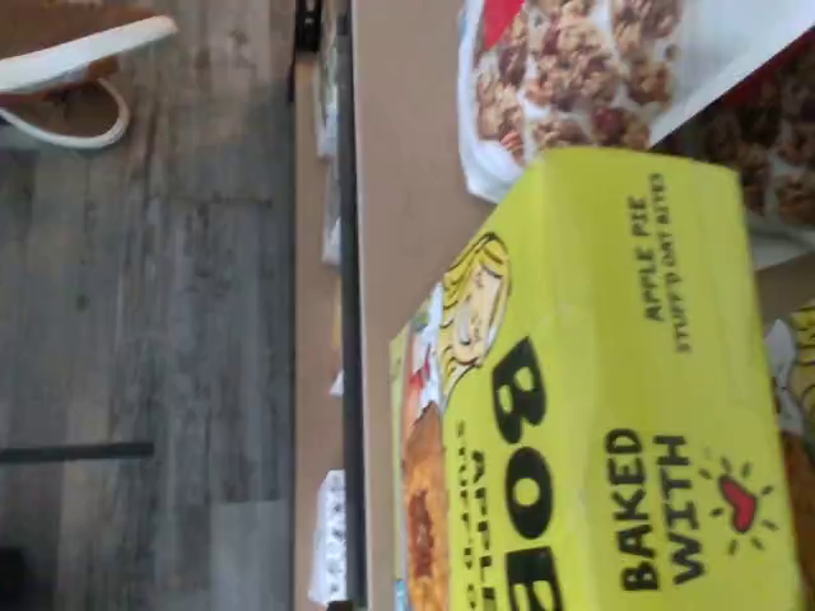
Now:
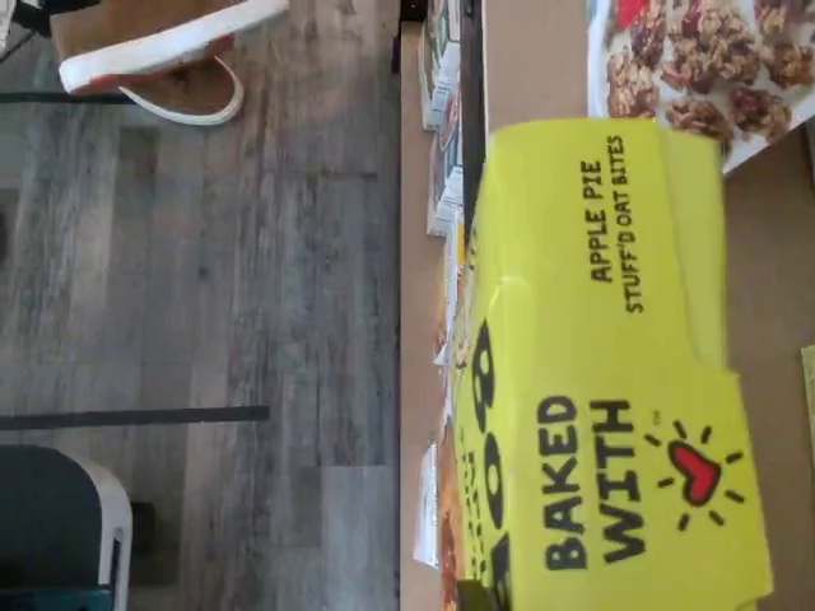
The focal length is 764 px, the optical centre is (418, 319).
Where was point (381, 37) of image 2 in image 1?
[276, 66]
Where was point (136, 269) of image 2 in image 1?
[9, 298]
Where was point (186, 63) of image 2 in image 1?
[68, 83]
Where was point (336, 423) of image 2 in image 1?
[227, 458]
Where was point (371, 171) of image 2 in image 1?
[265, 199]
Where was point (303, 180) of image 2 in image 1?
[194, 206]
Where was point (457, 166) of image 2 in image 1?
hidden
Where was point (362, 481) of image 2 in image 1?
[255, 519]
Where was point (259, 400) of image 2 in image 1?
[142, 436]
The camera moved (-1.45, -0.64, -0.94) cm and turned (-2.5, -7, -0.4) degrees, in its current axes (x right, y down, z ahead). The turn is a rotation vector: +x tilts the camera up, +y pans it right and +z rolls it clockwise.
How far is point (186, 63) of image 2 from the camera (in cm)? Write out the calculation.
Match in image 1: (68, 83)
Lens distortion: small
Corrected for the turn = (68, 83) rotated by (2.5, 7, 0.4) degrees = (173, 56)
Parallax in x = 173 - 186 = -13 px
Pixels from centre = 173 - 418 = -245 px
Depth = (focal length * move right - pixels from centre * move ahead) / parallax = (764 * (-1.45) - (-245) * (-0.94)) / (-13) = (-1107.8 - 230.3) / (-13) = -1338.1 / (-13) = 102.9 cm
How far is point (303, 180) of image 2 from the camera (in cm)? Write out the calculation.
Match in image 1: (194, 206)
Lens distortion: small
Corrected for the turn = (194, 206) rotated by (2.5, 7, 0.4) degrees = (292, 174)
Parallax in x = 292 - 303 = -11 px
Pixels from centre = 292 - 418 = -126 px
Depth = (focal length * move right - pixels from centre * move ahead) / parallax = (764 * (-1.45) - (-126) * (-0.94)) / (-11) = (-1107.8 - 118.44) / (-11) = -1226.24 / (-11) = 111.5 cm
